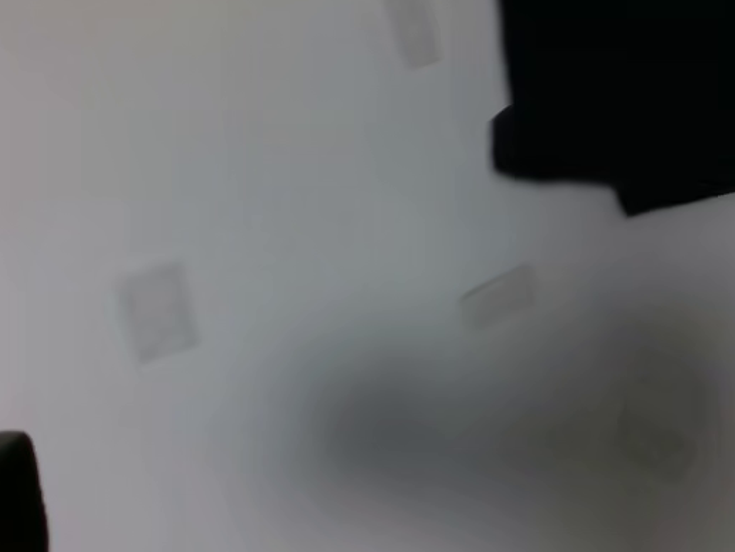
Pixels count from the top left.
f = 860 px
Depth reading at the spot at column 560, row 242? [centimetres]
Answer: ~32 cm.
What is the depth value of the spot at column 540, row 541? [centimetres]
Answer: ~31 cm.
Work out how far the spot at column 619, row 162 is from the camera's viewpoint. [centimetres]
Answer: ~33 cm.
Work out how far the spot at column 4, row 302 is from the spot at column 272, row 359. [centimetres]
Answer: ~9 cm.
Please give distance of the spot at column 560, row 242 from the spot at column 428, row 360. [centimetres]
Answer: ~7 cm.
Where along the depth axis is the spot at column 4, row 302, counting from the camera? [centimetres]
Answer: ~28 cm.
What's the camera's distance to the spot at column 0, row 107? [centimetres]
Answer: ~28 cm.
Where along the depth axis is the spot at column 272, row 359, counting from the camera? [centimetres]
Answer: ~30 cm.
